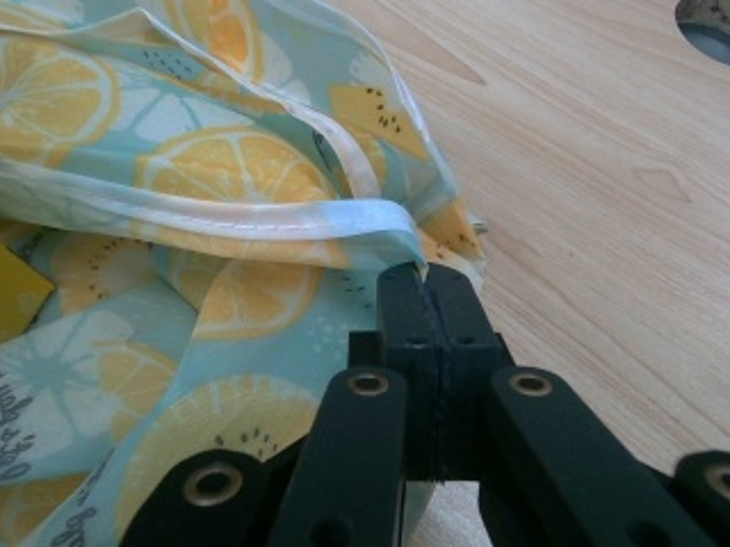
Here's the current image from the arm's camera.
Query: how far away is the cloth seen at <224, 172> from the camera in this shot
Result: About 0.104 meters.
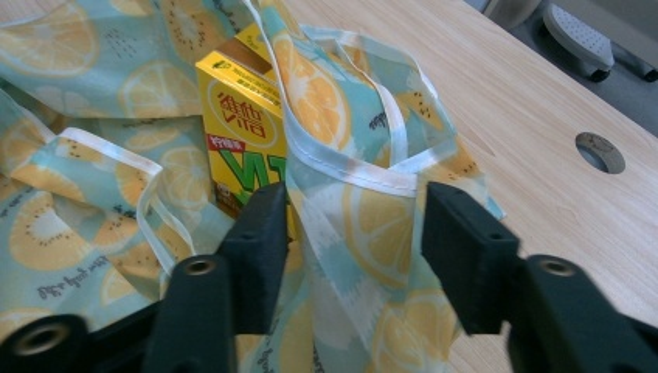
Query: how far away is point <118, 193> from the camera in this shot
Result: About 0.180 meters.
